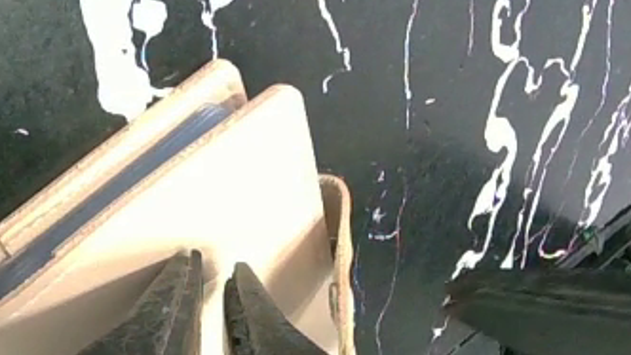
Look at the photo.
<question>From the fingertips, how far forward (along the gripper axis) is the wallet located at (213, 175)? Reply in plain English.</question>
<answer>The axial distance from the jaws to the wallet located at (213, 175) is 0.9 centimetres.</answer>
